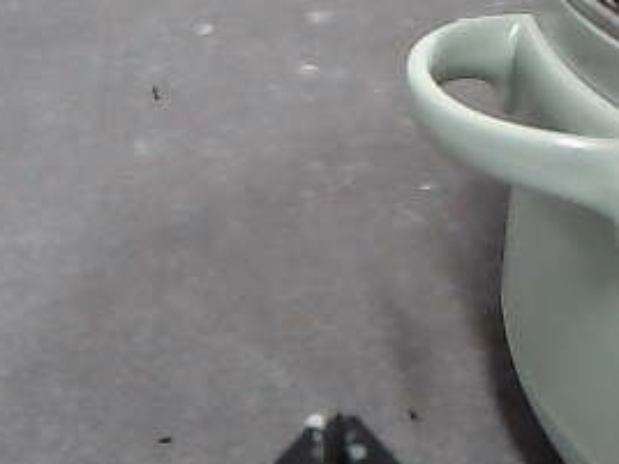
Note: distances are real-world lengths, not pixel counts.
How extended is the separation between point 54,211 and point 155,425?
0.466 ft

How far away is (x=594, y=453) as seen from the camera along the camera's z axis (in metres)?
0.25

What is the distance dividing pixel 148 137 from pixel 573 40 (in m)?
0.29

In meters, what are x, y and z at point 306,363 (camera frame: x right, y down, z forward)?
(-0.001, 0.042, 0.333)

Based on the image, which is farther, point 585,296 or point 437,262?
point 437,262

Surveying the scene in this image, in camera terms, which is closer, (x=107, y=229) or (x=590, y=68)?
(x=590, y=68)

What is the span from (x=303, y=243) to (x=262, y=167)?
6.3 cm

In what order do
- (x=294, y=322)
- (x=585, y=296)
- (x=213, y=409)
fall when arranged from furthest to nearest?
(x=294, y=322) → (x=213, y=409) → (x=585, y=296)

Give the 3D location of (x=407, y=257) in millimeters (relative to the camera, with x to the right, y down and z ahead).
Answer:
(36, 9, 381)

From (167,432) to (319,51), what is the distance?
28.7 cm

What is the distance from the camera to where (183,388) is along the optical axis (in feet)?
1.07

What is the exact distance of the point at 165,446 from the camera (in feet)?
1.00

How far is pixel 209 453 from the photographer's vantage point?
0.989 feet

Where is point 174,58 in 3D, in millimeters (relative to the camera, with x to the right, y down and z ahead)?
(-71, -91, 553)

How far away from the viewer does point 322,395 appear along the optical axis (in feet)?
1.05

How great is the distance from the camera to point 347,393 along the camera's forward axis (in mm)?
320

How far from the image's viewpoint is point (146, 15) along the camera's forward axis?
61.0 centimetres

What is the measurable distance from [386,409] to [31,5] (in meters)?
0.42

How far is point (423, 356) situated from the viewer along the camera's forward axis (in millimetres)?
333

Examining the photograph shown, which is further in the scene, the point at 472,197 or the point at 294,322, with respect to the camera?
the point at 472,197

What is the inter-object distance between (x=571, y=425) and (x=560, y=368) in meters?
0.01

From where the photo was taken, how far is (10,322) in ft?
1.19

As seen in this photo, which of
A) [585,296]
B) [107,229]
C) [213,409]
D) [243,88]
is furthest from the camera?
[243,88]
